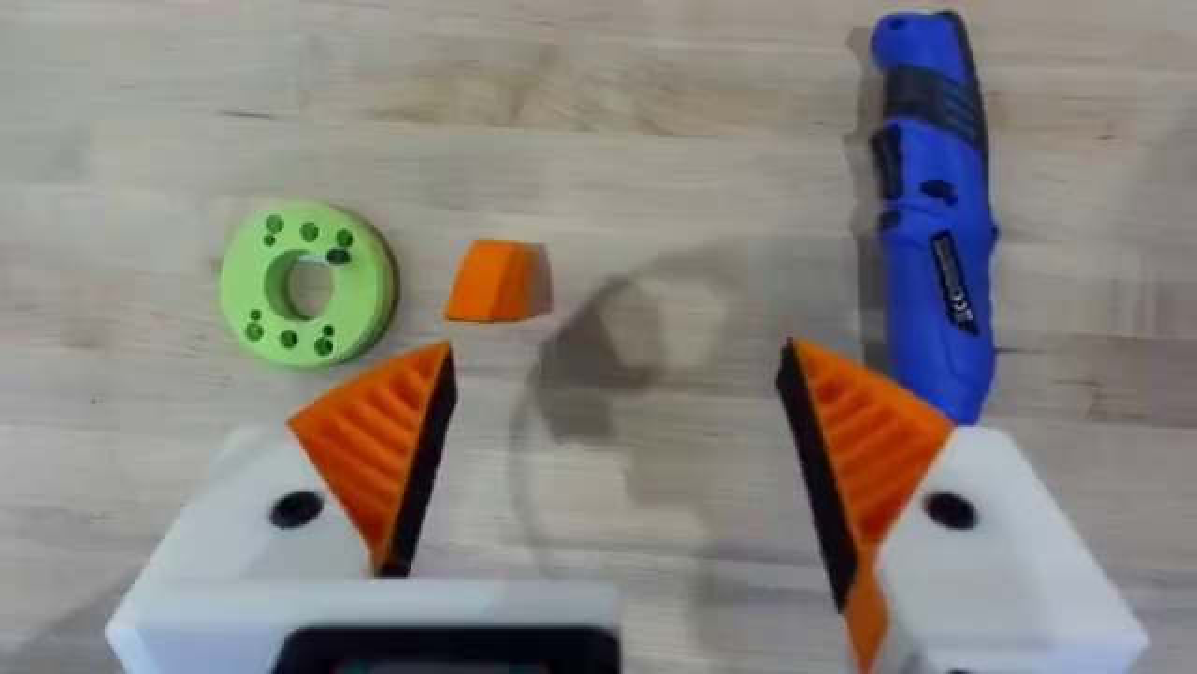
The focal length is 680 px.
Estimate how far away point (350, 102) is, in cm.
37.6
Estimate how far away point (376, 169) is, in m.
0.376
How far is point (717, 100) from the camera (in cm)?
36.5
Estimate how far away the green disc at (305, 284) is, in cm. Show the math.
Real size ~ 9.2 cm
Edge pixels: (219, 284), (393, 284)
Apparent size = 393 - 219 = 174 px
Distance = focal length * real size / apparent size = 680 * 9.2 / 174 = 36.0 cm
